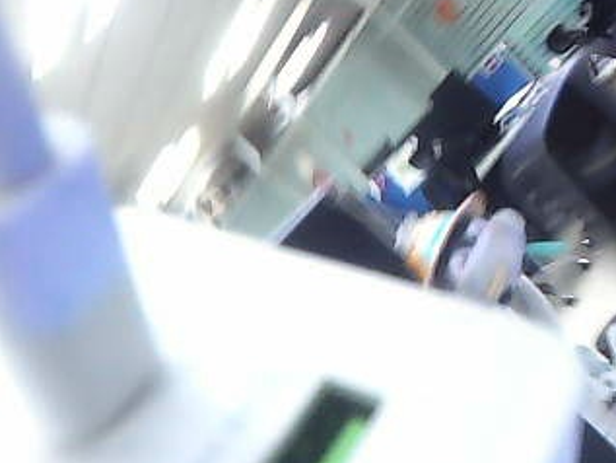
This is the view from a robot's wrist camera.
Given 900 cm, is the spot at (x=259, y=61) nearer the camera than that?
Yes
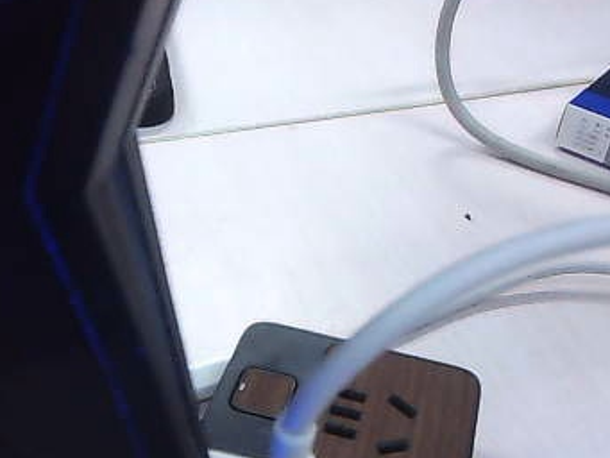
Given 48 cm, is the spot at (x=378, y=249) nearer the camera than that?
Yes
